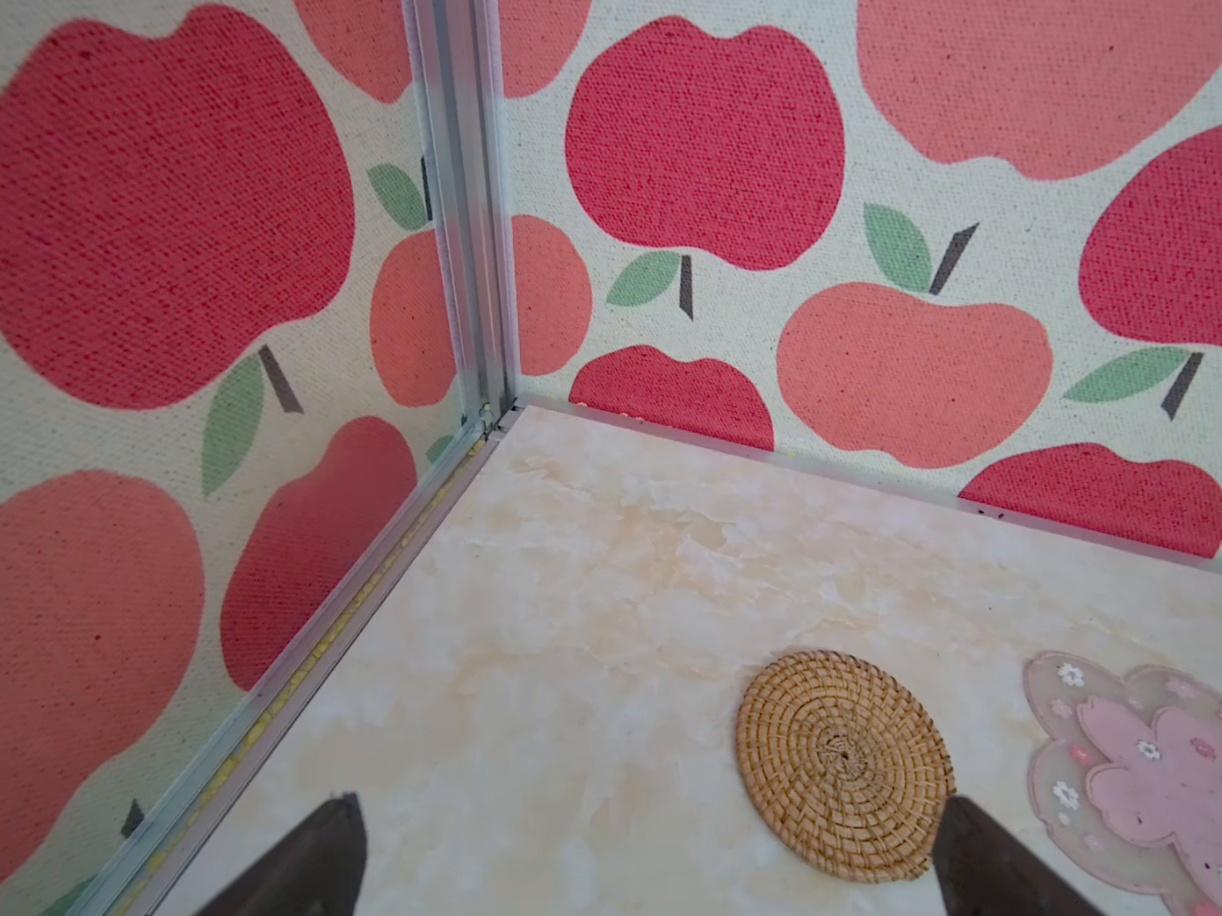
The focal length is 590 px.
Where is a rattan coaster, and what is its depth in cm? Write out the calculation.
Pixel: (844, 767)
Opposite edges: (808, 864), (875, 665)
Span in pixels = √((875 - 808)² + (864 - 665)²) = 210 px
Real span ≈ 10.7 cm
Depth = focal length × real span / span in pixels = 590 × 10.7 / 210 = 30.1 cm
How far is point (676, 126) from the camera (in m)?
0.385
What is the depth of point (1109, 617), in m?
0.377
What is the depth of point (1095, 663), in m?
0.347
